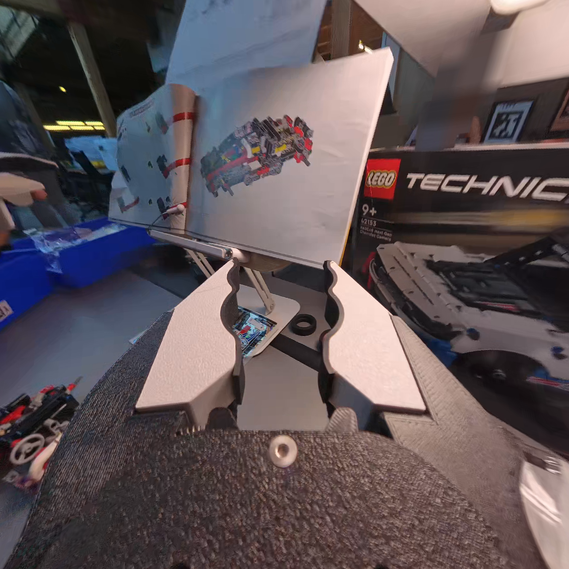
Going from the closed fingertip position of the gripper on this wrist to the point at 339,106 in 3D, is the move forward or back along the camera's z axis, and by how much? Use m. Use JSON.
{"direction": "forward", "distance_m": 0.068}

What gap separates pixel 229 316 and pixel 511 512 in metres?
0.089

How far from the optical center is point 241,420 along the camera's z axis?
0.279m

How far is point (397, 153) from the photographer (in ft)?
0.805

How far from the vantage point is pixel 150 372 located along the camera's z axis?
0.229ft

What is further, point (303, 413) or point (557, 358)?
point (303, 413)

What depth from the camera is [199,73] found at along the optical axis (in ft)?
1.092

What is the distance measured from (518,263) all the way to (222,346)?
0.252 meters

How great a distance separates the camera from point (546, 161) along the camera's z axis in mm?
170

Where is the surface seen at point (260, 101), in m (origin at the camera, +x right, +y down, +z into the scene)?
(-0.026, -0.196, 0.257)

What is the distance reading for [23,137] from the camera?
224.7 centimetres

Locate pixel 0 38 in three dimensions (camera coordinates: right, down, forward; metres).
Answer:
(-5.811, -5.034, 4.889)

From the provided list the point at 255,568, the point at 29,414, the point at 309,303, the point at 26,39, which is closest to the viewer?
the point at 255,568

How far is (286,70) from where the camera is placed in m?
0.243

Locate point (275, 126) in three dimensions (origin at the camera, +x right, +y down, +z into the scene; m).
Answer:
(-0.010, -0.167, 0.253)

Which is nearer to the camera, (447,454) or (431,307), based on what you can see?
(447,454)

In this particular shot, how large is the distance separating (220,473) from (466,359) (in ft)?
1.017

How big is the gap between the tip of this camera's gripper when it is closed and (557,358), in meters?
0.251

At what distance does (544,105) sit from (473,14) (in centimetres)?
204.9

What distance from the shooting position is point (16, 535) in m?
0.203

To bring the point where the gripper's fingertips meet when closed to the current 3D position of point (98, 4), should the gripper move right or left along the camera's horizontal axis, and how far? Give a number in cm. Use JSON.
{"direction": "left", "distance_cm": 310.4}

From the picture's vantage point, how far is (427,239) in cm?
24.9

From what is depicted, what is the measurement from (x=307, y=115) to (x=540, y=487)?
0.379 m

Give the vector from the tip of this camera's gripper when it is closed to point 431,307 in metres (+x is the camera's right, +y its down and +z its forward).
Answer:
(0.168, 0.041, 0.121)

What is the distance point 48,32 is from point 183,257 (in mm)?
6963

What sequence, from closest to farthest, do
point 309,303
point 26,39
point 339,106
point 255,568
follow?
point 255,568 → point 339,106 → point 309,303 → point 26,39

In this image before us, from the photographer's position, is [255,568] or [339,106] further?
[339,106]
